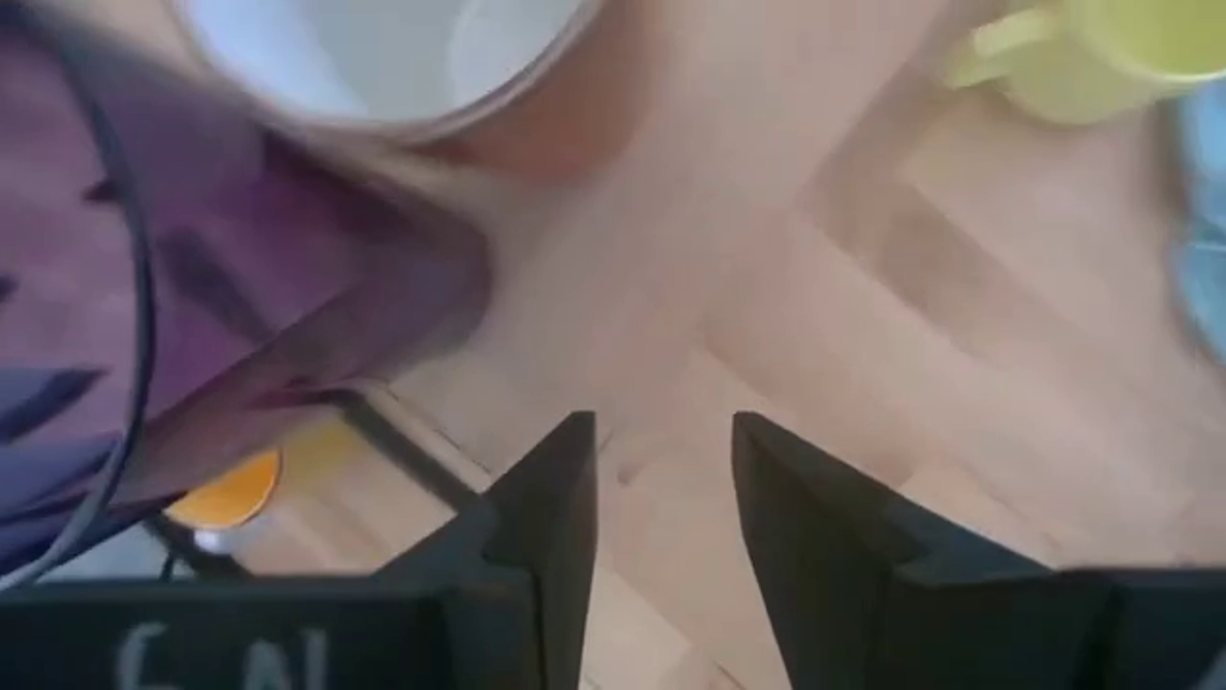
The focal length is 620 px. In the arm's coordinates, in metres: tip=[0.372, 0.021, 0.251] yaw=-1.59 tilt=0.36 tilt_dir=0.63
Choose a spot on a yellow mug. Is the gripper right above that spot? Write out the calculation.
Yellow mug: at (1121, 41)
Going straight down, the gripper lands at: (727, 342)
Error right in the picture: about 0.152 m
Error up in the picture: about 0.126 m
Picture right, in the arm's axes = (cos(yaw), sin(yaw)) = (cos(-1.59), sin(-1.59)) = (-0.019, -1.000)
Picture up, in the arm's axes = (-sin(yaw), cos(yaw)) = (1.000, -0.019)
Move = error right * picture right + error up * picture up = 0.152 * (-0.019, -1.000) + 0.126 * (1.000, -0.019) = (0.123, -0.154) m
New position = tip + move = (0.372, 0.021) + (0.123, -0.154) = (0.495, -0.133) m
Distance to move = sqrt(0.123^2 + (-0.154)^2) = 0.197 m
Lined up (within 0.02 m)? 0.197 >= 0.02, so no
